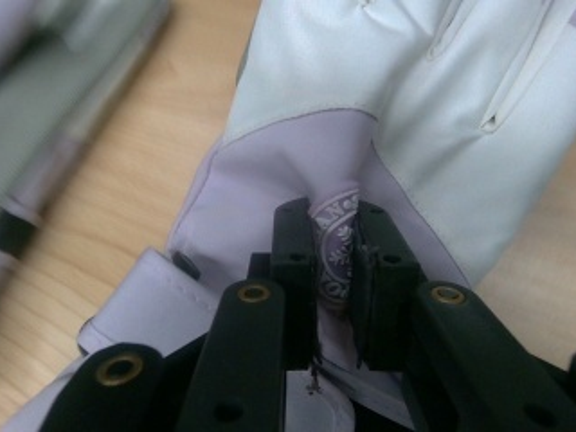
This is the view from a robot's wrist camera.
Prompt: I'd like the distance from the camera to the spot at [89, 123].
Response: It's 18.7 cm away.

Prompt: Less than 8.2 cm between the lens and the spot at [128, 180]?
Response: No

Prompt: Tell me how far into the scene the spot at [566, 411] sits, measured from the camera.
Response: It's 4.5 cm away.

Prompt: From the spot at [368, 56], how far is the spot at [128, 180]?
Response: Around 12.7 cm.

Prompt: depth check: the spot at [99, 107] vs the spot at [368, 56], which is farther
Response: The spot at [99, 107] lies farther out.

